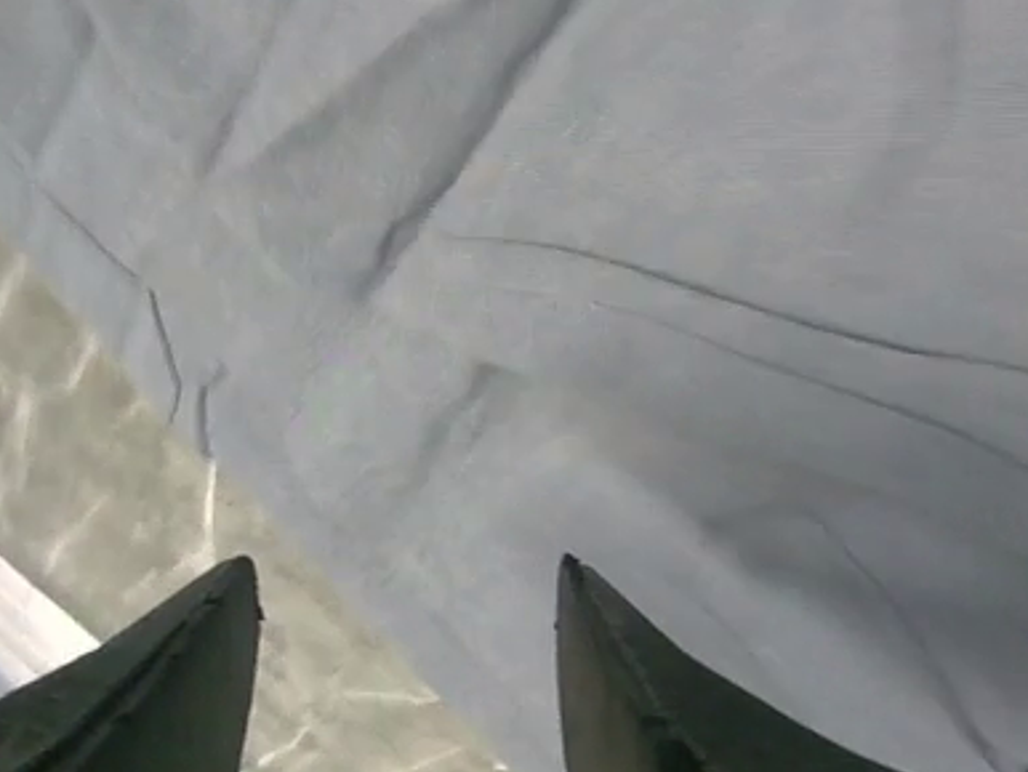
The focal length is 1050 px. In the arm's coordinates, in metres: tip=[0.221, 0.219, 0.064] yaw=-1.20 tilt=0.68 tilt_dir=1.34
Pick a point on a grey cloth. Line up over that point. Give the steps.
Grey cloth: at (741, 214)
Spot straight below the gripper: (577, 437)
Offset right in the picture ~ 0.025 m
Offset up in the picture ~ 0.045 m
Picture right, in the arm's axes = (cos(yaw), sin(yaw)) = (cos(-1.20), sin(-1.20)) = (0.362, -0.932)
Picture up, in the arm's axes = (-sin(yaw), cos(yaw)) = (0.932, 0.362)
Move = offset right * picture right + offset up * picture up = 0.025 * (0.362, -0.932) + 0.045 * (0.932, 0.362) = (0.051, -0.007) m
Target = tip + move = (0.221, 0.219) + (0.051, -0.007) = (0.272, 0.212) m
Length of the move = sqrt(0.051**2 + (-0.007)**2) = 0.051 m
Lined up to begin with (within 0.02 m)? 0.051 >= 0.02, so no
